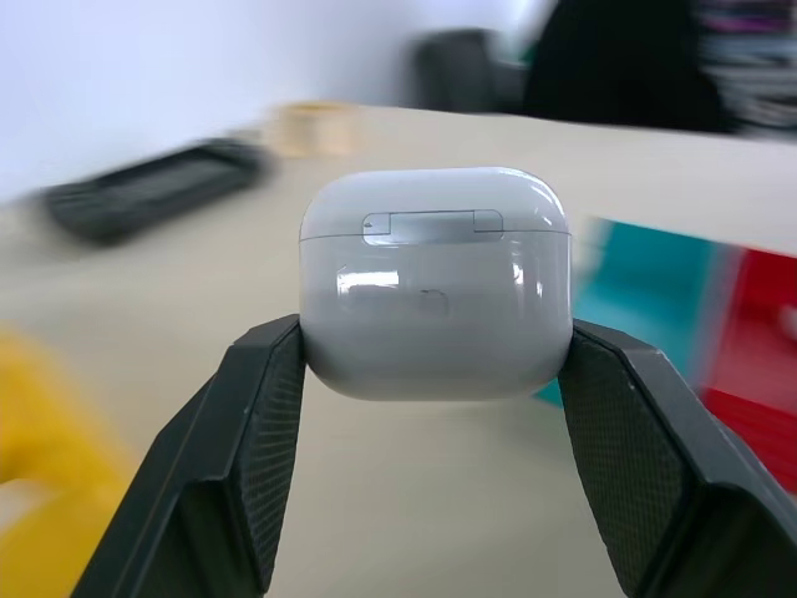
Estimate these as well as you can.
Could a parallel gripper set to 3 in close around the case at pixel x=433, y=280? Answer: Yep
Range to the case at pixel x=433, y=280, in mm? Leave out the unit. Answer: 88
